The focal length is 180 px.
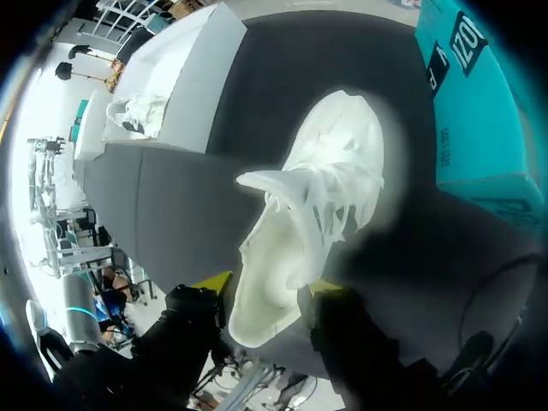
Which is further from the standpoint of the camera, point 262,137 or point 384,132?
point 262,137

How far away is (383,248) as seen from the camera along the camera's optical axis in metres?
0.189

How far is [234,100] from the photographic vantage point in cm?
25.4

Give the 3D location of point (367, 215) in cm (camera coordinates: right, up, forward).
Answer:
(11.3, -0.8, 18.4)

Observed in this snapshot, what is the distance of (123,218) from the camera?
0.456 meters

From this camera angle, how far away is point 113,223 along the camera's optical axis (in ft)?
1.692

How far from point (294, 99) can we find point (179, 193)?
0.260 m

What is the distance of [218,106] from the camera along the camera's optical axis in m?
0.267

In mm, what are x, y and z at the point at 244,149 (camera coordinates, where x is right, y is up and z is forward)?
(-35, 85, 253)

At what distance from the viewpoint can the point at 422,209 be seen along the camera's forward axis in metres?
0.164

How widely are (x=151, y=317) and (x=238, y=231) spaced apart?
2.914 metres

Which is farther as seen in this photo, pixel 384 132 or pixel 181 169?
pixel 181 169

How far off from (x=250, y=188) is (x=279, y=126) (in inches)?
3.82

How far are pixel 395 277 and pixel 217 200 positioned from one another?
28.5cm

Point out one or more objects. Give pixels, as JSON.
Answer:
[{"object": "white shoe", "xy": [317, 215]}]

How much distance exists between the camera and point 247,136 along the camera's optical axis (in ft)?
0.819

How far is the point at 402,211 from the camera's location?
17.6 cm

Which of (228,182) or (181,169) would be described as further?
(181,169)
